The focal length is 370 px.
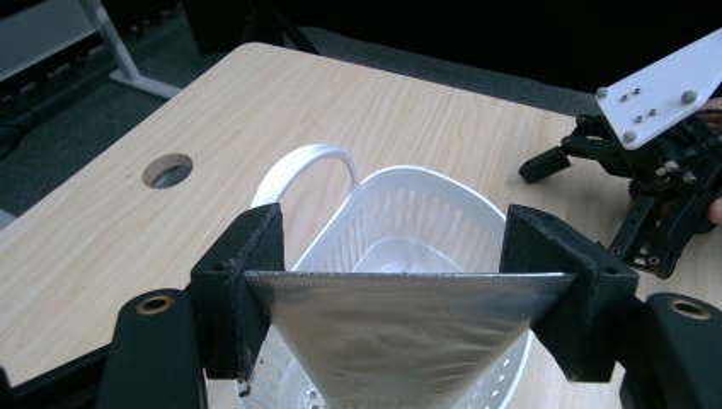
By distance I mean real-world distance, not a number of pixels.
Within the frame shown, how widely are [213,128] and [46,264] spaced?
195mm

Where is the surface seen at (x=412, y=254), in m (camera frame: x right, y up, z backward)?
(0.039, -0.038, -0.281)

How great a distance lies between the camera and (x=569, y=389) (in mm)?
240

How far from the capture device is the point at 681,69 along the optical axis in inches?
8.43

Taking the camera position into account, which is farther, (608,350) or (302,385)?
(302,385)

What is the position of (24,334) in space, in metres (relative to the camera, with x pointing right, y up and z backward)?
(-0.246, -0.095, -0.269)

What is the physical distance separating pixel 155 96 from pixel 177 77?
14.2 centimetres

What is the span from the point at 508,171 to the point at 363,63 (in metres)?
1.249

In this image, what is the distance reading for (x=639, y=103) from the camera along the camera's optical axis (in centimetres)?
22.3

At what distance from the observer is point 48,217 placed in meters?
0.337

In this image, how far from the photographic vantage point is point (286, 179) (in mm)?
147

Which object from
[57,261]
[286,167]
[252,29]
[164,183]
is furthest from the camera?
[252,29]

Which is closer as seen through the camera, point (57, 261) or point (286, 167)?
point (286, 167)

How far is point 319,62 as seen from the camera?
484 mm

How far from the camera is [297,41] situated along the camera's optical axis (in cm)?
140.6

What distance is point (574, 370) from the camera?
0.234ft

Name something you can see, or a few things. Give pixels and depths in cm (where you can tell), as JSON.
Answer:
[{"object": "white slotted basket", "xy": [426, 222], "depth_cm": 25.2}, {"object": "silver foil pouch", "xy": [401, 328]}]

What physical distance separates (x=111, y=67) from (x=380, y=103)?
1.797 metres
